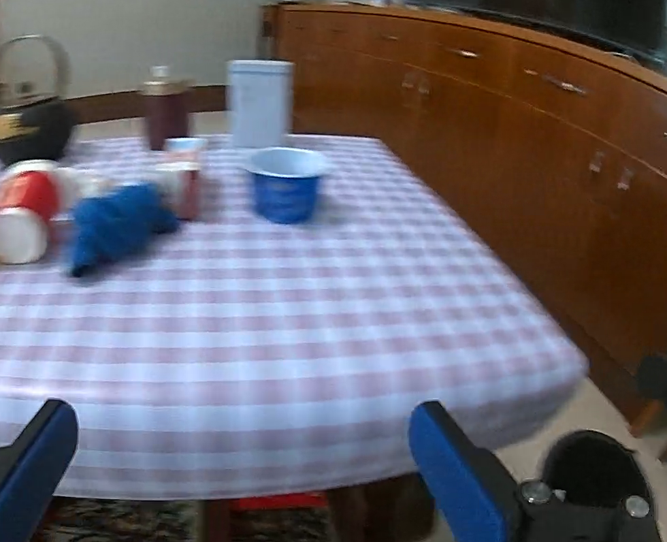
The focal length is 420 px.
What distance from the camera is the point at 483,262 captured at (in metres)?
0.381

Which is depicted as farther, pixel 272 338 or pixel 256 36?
pixel 256 36

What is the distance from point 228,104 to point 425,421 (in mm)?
2897

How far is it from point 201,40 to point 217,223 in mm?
2530

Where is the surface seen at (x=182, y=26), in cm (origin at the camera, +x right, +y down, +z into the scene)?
(-87.4, -158.6, 219.9)

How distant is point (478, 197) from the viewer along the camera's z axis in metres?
1.247

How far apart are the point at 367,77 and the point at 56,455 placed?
1.737 m

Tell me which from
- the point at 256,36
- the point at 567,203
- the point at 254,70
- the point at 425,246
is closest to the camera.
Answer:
the point at 425,246

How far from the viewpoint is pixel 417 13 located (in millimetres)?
1251

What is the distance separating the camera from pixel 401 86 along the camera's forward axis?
142.7 cm

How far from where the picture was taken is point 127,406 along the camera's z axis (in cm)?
19.3

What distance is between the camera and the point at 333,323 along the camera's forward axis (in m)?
0.274

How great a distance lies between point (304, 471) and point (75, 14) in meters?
2.741

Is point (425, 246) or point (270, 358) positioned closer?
point (270, 358)

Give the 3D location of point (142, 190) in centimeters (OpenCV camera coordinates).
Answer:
(-15.6, -6.8, 31.5)

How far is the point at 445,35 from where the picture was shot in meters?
1.185

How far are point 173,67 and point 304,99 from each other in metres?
0.998

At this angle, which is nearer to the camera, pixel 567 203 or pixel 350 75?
pixel 567 203

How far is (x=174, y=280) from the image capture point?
288 mm

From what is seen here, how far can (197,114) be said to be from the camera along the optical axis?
8.298ft

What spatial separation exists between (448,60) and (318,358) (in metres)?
1.277

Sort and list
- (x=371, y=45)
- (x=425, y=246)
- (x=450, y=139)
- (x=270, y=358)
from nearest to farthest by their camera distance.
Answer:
(x=270, y=358) → (x=425, y=246) → (x=450, y=139) → (x=371, y=45)

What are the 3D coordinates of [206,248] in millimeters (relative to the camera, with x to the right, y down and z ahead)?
(-104, -19, 333)
